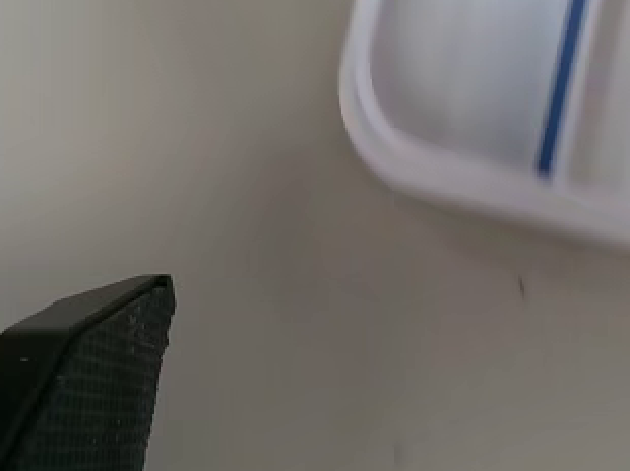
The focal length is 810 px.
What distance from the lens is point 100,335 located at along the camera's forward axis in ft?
0.260

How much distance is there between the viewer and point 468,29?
0.146m

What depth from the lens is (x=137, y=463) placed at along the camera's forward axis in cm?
9.0

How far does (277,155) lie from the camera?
0.135 metres

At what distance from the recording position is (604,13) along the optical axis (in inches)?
5.81

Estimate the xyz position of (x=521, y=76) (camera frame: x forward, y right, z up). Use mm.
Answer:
(145, 38, 30)

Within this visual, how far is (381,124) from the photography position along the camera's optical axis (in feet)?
0.457

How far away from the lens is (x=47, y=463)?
67mm

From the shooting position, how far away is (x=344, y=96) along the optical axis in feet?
0.456

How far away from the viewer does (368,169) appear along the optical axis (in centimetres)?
13.8
